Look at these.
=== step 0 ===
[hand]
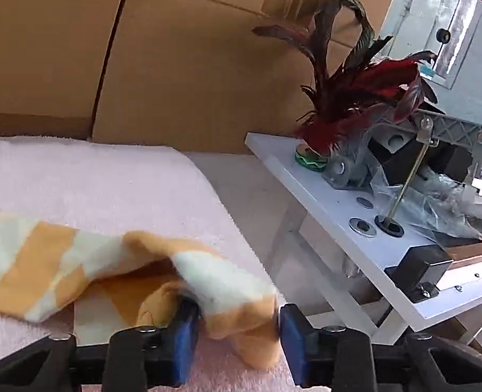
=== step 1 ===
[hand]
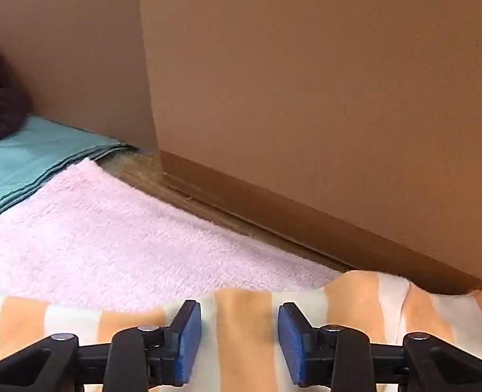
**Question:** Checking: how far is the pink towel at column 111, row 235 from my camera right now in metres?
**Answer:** 0.219

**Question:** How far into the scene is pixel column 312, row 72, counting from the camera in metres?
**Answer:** 0.178

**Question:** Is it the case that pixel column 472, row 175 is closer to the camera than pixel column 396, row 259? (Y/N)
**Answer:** Y

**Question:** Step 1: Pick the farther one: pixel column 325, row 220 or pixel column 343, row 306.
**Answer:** pixel column 325, row 220

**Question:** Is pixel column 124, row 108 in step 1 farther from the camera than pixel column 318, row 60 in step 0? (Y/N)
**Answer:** N

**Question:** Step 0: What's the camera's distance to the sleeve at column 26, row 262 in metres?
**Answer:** 0.185

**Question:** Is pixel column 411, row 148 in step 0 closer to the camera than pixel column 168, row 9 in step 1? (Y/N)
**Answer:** N

